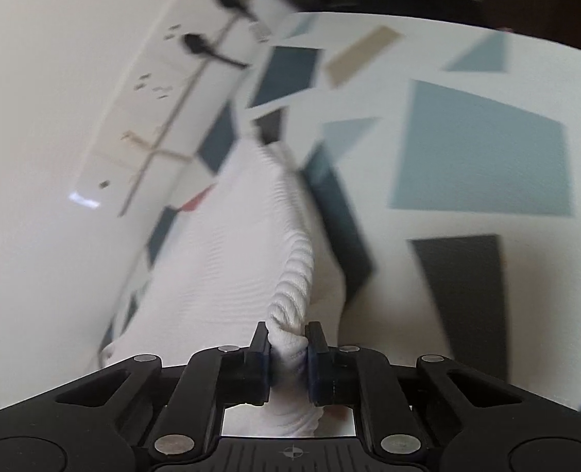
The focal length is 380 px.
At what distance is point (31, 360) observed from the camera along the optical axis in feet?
2.09

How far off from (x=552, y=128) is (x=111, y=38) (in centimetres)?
53.0

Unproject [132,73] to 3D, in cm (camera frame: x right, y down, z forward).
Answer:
(-22.5, -23.3, 48.7)

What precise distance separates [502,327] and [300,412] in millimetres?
128

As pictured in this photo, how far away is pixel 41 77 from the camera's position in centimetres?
43.4

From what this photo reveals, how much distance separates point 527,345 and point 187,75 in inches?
20.84

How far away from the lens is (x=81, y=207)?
1.803 feet

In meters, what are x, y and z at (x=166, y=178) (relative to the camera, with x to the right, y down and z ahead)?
(-0.195, -0.091, 0.583)

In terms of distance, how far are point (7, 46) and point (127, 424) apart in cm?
57.5

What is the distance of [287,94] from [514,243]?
34.1cm

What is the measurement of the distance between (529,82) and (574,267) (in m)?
0.13

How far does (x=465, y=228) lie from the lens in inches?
8.74

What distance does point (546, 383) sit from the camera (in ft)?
0.49

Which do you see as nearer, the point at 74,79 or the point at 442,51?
the point at 442,51

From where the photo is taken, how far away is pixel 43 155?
1.599ft

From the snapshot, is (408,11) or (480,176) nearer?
(480,176)

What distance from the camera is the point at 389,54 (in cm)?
33.3

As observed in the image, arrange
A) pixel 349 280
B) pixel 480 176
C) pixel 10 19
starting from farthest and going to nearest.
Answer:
1. pixel 10 19
2. pixel 349 280
3. pixel 480 176

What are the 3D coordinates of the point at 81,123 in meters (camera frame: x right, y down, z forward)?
(-0.306, -0.166, 0.492)

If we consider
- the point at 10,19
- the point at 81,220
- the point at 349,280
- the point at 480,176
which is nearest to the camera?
the point at 480,176

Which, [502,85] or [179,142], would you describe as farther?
[179,142]

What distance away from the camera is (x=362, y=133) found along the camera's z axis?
0.33m

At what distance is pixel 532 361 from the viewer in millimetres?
162
